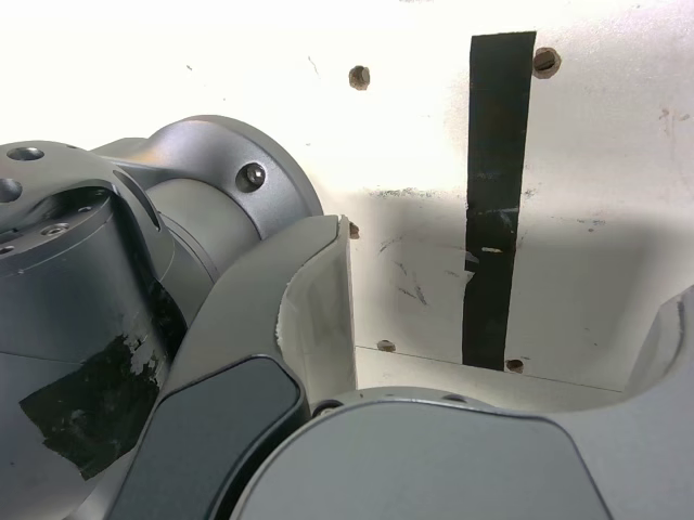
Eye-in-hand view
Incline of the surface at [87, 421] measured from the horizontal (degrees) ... 69
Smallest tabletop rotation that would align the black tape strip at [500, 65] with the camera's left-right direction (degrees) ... 83
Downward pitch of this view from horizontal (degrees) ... 52
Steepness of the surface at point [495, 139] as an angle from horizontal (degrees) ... 1
